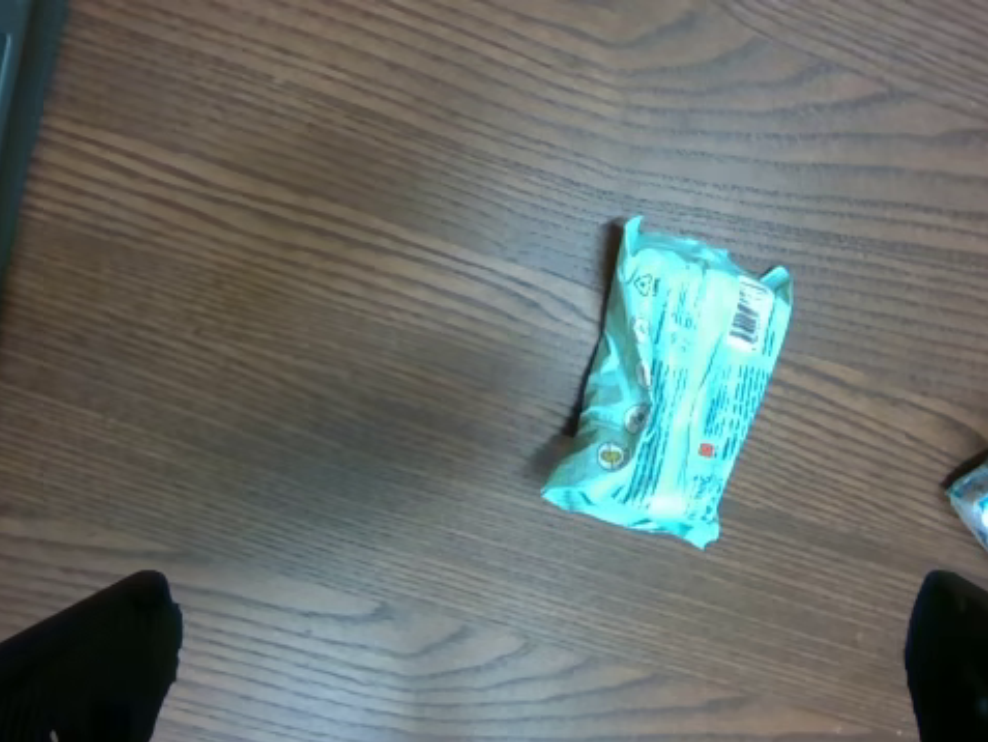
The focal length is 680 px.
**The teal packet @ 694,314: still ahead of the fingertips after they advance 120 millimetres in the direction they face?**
yes

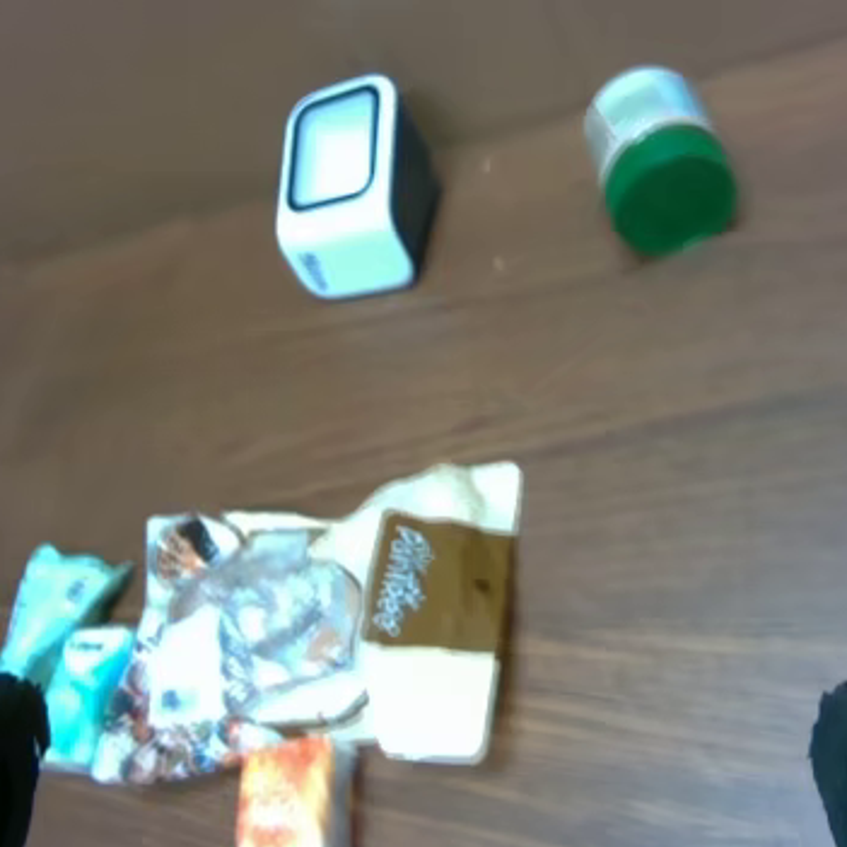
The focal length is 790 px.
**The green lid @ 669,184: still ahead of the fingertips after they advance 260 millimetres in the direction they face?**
yes

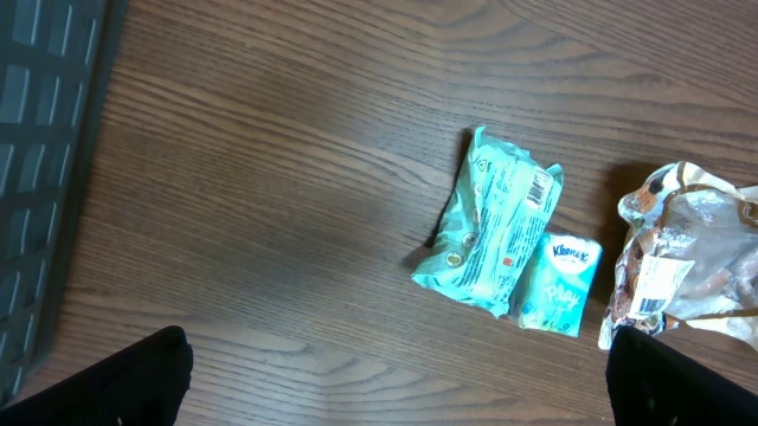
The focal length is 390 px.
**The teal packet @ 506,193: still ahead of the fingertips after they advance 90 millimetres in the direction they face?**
yes

